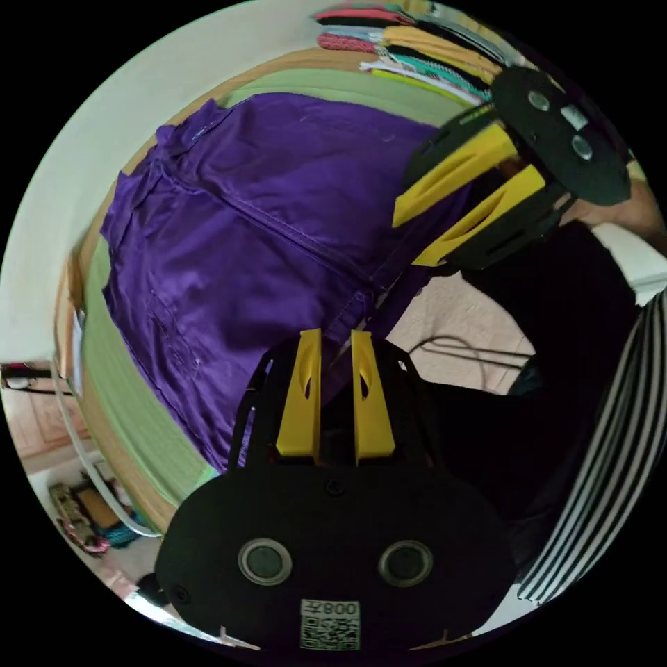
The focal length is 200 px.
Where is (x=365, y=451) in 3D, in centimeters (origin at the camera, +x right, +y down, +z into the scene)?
(1.0, 3.9, 6.3)

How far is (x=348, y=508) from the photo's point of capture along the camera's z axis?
42mm

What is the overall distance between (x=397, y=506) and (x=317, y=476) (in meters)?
0.025

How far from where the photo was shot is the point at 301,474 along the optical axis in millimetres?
50

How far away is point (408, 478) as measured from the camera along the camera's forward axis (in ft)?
0.157

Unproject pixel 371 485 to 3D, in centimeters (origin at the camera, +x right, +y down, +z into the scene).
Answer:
(1.0, 4.2, 4.7)

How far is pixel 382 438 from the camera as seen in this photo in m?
0.066

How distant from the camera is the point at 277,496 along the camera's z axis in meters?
0.044

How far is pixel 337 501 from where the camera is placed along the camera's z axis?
0.142 ft

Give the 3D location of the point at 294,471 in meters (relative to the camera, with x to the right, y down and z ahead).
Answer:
(-0.013, 0.040, 0.051)

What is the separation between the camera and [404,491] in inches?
1.76

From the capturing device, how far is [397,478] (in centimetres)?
4.8

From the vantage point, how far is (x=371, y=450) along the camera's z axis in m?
0.063
